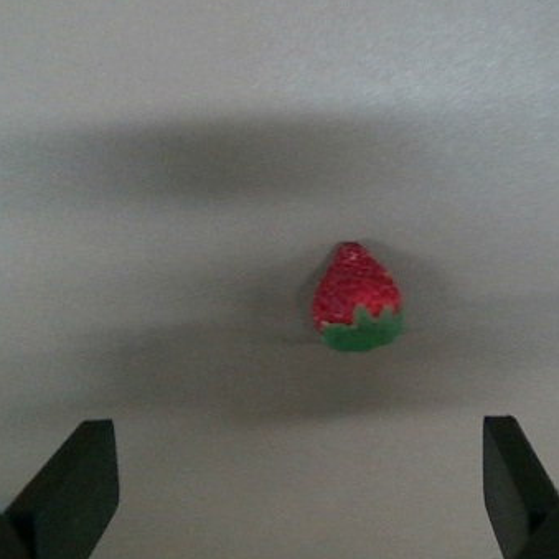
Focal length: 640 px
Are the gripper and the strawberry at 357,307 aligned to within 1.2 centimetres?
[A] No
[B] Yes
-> [A]
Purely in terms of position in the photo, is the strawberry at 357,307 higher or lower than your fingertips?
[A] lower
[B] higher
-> [B]
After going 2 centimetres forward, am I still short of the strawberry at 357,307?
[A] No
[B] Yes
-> [B]
